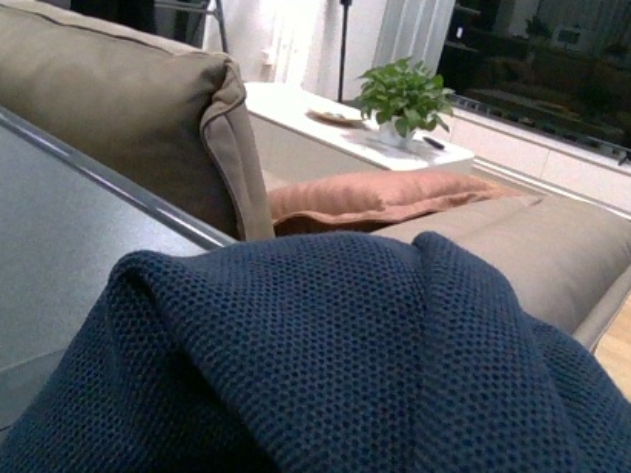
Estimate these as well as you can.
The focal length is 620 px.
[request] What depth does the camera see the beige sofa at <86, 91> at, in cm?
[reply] It's about 68 cm away.
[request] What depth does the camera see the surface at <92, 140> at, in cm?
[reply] It's about 67 cm away.
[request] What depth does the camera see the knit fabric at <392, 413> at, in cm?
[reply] It's about 6 cm away.
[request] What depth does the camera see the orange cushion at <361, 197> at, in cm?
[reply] It's about 110 cm away.
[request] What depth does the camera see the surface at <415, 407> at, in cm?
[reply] It's about 6 cm away.
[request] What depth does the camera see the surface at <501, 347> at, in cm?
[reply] It's about 7 cm away.
